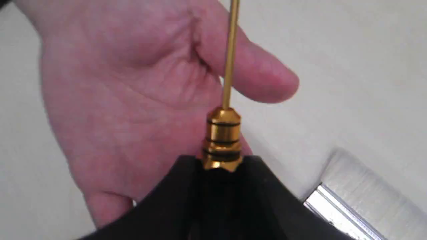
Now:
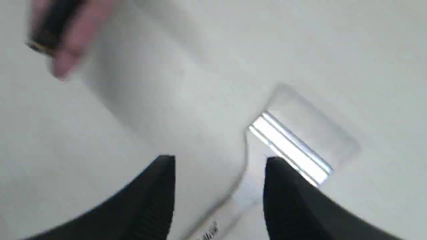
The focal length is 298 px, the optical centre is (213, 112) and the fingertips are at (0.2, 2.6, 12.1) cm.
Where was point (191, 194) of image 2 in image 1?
out of view
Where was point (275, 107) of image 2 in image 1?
[333, 179]
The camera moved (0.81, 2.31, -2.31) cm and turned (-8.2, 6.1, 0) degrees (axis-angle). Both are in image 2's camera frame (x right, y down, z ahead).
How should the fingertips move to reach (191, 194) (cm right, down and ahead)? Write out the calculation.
Same point in image 1: out of view, so can't triangulate
Depth by eye ≈ 31.6 cm
Right of the camera = (x - centre x) · depth / focal length = (191 - 213) · 31.6 / 298 = -2.3 cm
Down from the camera = (y - centre y) · depth / focal length = (194 - 112) · 31.6 / 298 = 8.7 cm
Offset = (right, down, depth) - fingertips = (-2.3, 8.7, 31.6) - (0.2, 2.6, 12.1) = (-2.5, 6.1, 19.5) cm
Would the fingertips close on that exact spot? no
